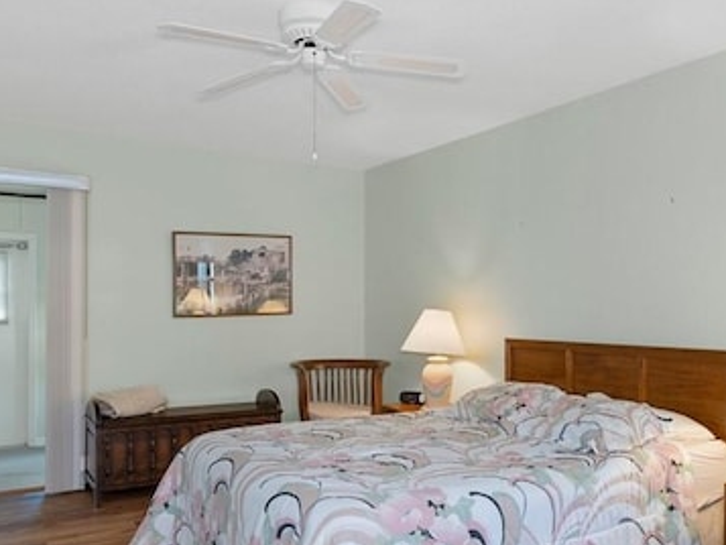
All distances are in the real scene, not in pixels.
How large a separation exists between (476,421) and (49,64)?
281cm

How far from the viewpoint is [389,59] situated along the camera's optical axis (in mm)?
2788

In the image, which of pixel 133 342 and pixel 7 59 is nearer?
pixel 7 59

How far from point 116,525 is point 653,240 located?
348cm

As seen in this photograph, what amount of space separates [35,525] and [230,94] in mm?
2790

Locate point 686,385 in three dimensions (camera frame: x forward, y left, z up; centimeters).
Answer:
(324, -157, -55)

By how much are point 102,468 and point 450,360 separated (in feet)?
7.96

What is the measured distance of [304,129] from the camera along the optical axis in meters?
4.83

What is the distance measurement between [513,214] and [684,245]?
1284 millimetres

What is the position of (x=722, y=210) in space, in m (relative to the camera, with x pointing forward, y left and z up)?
(3.21, -1.71, 0.29)

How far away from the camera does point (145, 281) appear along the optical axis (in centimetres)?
527

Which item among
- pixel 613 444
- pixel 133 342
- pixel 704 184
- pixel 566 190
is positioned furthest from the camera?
pixel 133 342

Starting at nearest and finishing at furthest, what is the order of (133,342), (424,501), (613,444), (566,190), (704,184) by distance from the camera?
(424,501) < (613,444) < (704,184) < (566,190) < (133,342)

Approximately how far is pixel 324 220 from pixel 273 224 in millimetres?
465

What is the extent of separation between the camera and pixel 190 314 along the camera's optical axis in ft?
17.7

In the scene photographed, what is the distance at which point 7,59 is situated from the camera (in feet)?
11.9

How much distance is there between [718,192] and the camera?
10.6 ft

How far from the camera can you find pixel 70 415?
498 cm

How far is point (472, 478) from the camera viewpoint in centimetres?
246

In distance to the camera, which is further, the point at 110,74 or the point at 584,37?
the point at 110,74

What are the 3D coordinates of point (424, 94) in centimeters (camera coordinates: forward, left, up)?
(403, -36, 100)

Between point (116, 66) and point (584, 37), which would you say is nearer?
point (584, 37)

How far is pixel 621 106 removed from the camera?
376 centimetres
